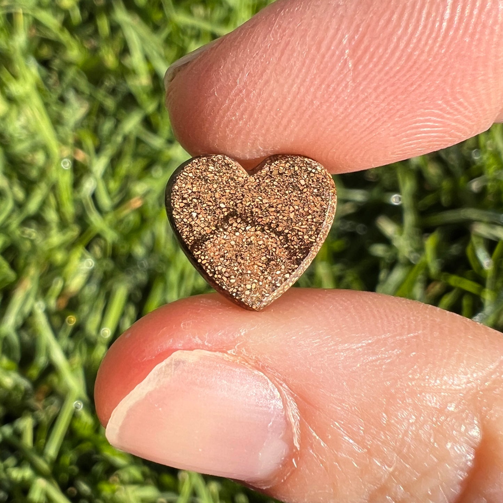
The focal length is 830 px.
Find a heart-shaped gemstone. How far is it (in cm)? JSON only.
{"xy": [250, 222], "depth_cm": 6.4}
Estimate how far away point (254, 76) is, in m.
0.07
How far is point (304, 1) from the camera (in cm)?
6.7
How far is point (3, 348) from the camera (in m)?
0.08
